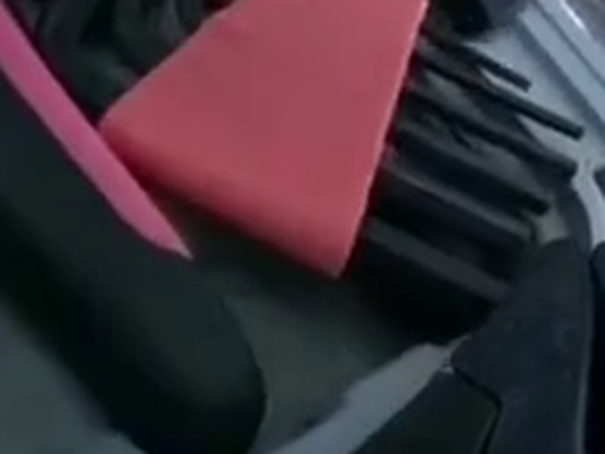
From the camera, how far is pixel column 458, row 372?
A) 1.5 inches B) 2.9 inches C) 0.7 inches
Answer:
B) 2.9 inches
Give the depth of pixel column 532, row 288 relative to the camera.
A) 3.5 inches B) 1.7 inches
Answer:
A) 3.5 inches
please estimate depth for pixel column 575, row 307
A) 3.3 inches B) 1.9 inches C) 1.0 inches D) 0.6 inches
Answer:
A) 3.3 inches
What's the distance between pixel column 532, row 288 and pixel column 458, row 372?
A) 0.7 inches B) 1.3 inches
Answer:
A) 0.7 inches
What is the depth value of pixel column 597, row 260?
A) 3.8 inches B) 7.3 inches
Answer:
A) 3.8 inches
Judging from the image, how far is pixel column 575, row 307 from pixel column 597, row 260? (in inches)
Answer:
0.5 inches
